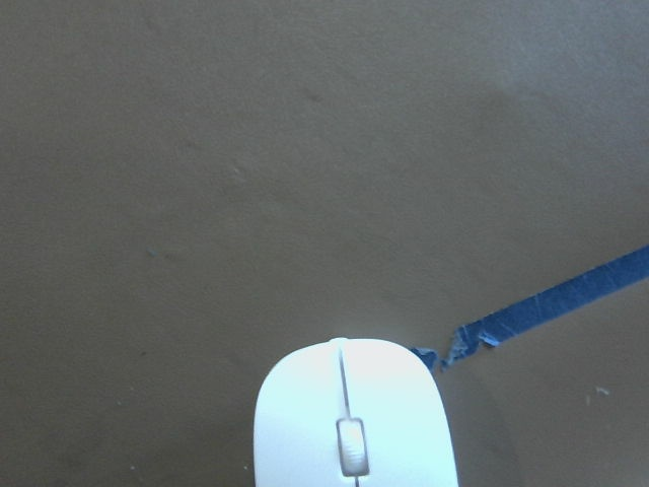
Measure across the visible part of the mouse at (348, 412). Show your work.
Physical size ≈ 5.4 cm
Opposite edges: (255, 412), (444, 412)
Apparent size = 444 - 255 = 189 px
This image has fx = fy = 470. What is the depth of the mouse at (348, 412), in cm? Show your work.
Distance = focal length · physical size / apparent size = 470 · 5.4 / 189 = 13.4 cm
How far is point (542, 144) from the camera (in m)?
0.151
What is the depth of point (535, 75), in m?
0.150
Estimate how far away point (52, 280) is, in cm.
14.9
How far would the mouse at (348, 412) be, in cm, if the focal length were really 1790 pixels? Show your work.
Distance = focal length · physical size / apparent size = 1790 · 5.4 / 189 = 51.1 cm
